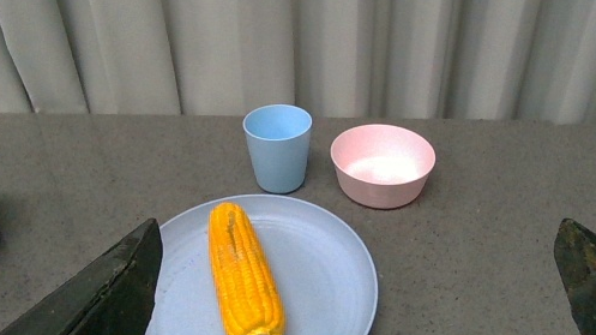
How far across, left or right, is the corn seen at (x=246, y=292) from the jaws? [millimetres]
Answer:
Left by 58 millimetres
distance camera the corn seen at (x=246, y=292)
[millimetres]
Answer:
Approx. 371 millimetres
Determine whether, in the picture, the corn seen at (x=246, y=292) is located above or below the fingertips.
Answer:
Below
